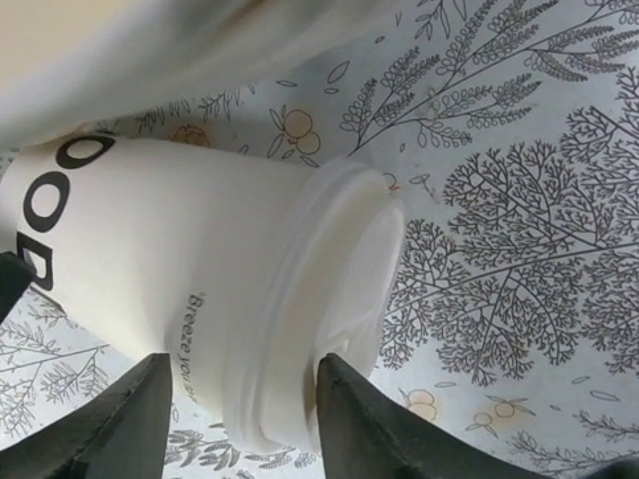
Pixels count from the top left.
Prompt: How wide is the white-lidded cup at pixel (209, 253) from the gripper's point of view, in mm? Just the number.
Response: 69

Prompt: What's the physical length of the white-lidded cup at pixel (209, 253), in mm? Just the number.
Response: 107

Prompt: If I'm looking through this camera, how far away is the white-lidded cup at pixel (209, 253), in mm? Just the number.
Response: 145

